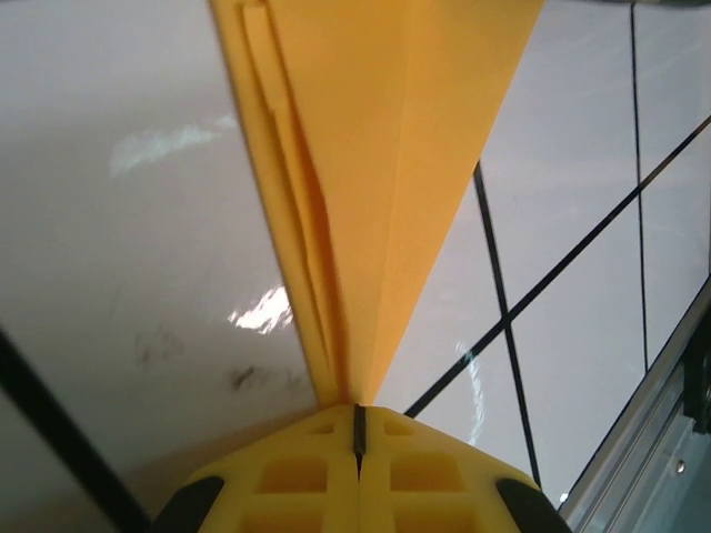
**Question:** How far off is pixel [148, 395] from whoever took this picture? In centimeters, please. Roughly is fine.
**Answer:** Roughly 7 cm.

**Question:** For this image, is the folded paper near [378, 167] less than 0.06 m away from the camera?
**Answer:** no

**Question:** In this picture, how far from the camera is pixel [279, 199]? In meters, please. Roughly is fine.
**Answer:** That's 0.08 m.

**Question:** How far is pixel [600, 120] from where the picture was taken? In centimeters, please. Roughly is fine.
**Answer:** Pixel [600, 120] sits about 15 cm away.

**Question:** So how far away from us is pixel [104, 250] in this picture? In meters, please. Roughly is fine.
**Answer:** About 0.06 m.

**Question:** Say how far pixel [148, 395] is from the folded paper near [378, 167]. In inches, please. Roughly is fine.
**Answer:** They're about 2 in apart.

